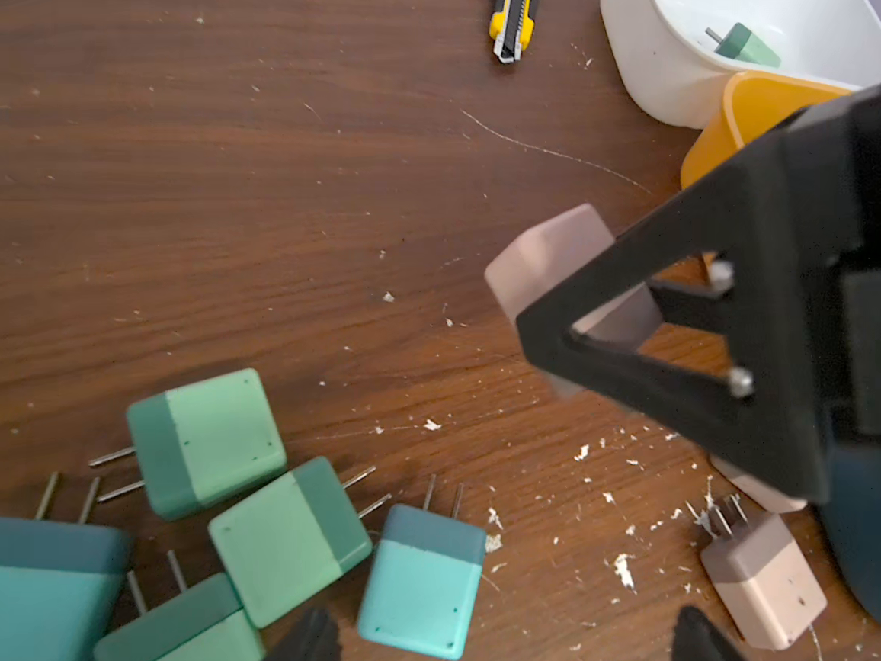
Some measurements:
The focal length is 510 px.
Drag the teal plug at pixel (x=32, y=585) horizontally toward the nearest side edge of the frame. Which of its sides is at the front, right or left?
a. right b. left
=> b.
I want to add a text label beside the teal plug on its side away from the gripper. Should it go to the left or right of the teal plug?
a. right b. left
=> b.
